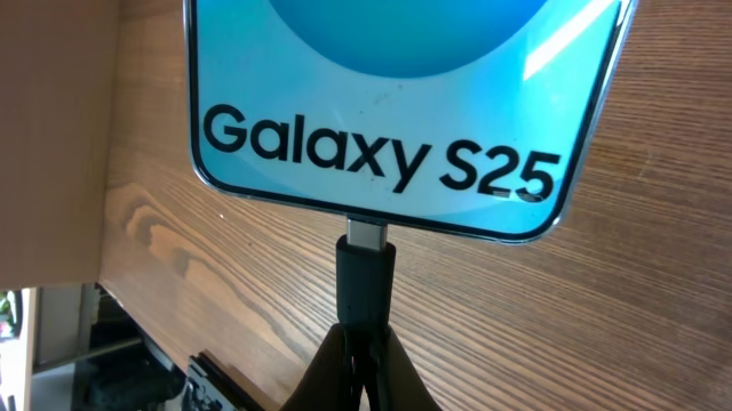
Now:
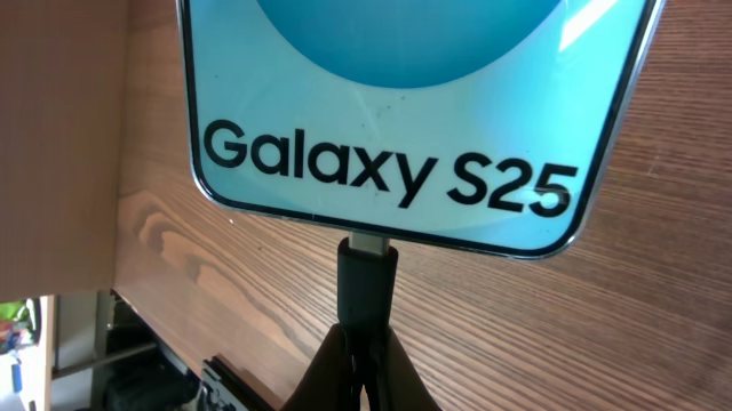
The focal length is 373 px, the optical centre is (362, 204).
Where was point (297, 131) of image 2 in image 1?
[298, 117]
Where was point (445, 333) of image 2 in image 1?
[435, 333]
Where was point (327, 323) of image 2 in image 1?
[317, 321]
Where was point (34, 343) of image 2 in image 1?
[15, 336]
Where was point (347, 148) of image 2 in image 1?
[345, 134]
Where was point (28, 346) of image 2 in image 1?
[8, 339]
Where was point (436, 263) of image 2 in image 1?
[427, 262]
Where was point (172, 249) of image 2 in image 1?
[160, 243]
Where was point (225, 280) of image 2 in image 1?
[214, 275]
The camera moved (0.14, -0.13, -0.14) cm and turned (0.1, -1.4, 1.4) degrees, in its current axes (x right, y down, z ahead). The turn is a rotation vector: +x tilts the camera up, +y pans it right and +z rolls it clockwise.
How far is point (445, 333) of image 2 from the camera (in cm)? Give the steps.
Match in image 1: (435, 333)
Lens distortion: small
Without the rotation = (435, 333) rotated by (-0.1, 1.4, -1.4) degrees = (448, 332)
Shift in x = 448 − 445 = 3 px, too small to triangulate
Depth by eye ≈ 30.0 cm
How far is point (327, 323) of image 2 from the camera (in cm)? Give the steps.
Match in image 1: (317, 321)
Lens distortion: small
Without the rotation = (317, 321) rotated by (-0.1, 1.4, -1.4) degrees = (329, 322)
Shift in x = 329 − 327 = 2 px, too small to triangulate
Depth by eye ≈ 38.3 cm
